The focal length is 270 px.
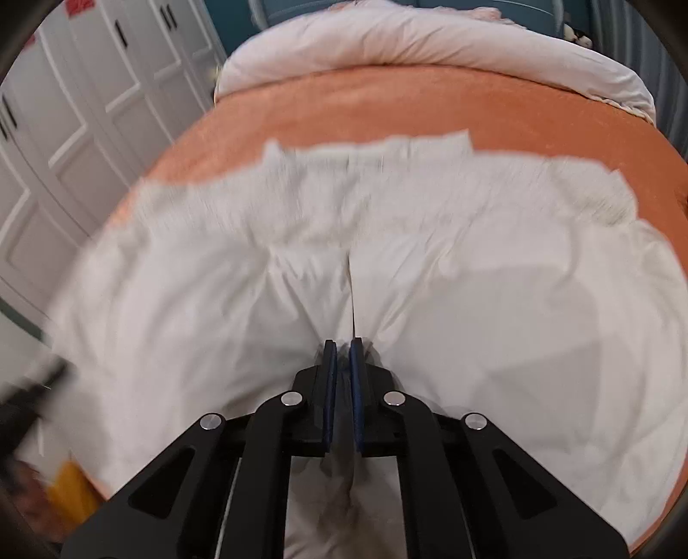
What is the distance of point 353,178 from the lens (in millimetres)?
210

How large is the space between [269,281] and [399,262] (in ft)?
0.27

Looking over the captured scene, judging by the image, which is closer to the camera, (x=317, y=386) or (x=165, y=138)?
(x=317, y=386)

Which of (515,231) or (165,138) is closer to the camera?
(515,231)

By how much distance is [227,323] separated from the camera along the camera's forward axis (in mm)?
155

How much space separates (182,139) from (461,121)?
0.75 metres

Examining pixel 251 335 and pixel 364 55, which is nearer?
pixel 251 335

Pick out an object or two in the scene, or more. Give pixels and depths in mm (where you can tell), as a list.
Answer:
- large white garment [215, 279]: 174 mm
- orange bed cover [387, 107]: 399 mm
- white duvet [408, 39]

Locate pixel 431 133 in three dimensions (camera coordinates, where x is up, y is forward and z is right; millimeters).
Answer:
(210, 325, 125)

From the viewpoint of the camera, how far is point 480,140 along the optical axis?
30.0 centimetres

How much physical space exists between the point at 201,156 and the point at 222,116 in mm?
254

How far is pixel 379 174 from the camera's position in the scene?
213 millimetres

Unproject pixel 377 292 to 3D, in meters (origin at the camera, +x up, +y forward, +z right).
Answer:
(-0.007, 0.144, 0.018)

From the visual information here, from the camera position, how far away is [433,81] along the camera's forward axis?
45.1 cm

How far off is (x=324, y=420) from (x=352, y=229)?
0.436 feet

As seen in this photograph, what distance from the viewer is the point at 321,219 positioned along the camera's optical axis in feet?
0.62

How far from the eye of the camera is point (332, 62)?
608 mm

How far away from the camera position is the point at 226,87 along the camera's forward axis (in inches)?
28.18
